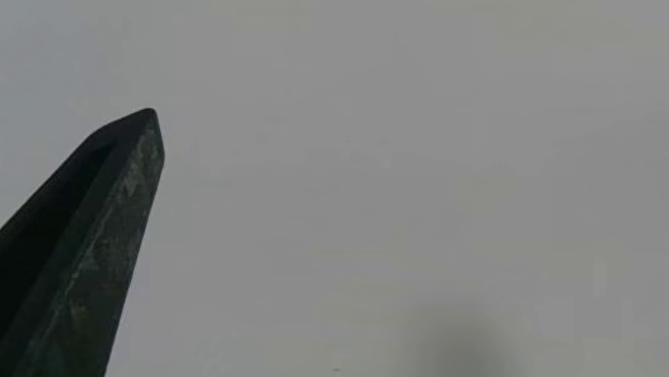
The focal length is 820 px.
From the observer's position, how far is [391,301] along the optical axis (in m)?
0.21

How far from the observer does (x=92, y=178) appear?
108 mm

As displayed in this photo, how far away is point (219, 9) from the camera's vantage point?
0.967 ft

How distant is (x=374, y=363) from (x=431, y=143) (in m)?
0.07

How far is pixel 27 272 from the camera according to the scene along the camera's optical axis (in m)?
0.09

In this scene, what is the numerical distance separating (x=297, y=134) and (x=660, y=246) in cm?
10.9

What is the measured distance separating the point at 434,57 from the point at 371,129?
4.0cm

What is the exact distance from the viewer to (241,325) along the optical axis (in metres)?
0.20

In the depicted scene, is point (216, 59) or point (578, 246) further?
point (216, 59)

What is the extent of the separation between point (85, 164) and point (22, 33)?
0.668ft

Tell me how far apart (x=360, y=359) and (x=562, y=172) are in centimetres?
8.3

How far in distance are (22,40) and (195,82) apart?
0.07 metres

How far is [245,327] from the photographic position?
0.20m

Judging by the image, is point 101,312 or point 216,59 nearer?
point 101,312

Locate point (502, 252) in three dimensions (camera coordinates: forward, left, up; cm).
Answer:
(21.5, -4.5, -1.7)

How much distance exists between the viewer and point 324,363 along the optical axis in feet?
0.65

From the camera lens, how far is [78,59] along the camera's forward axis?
11.02 inches

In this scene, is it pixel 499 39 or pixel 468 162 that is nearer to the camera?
pixel 468 162

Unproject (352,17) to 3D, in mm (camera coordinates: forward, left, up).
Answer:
(288, -7, 61)

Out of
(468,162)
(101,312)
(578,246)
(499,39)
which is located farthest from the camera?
(499,39)

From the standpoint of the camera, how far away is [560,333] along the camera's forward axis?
19.7cm

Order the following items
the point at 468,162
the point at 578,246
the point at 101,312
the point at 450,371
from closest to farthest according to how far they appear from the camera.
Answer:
the point at 101,312
the point at 450,371
the point at 578,246
the point at 468,162

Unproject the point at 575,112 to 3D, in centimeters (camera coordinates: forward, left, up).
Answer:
(24.9, -7.5, 2.4)
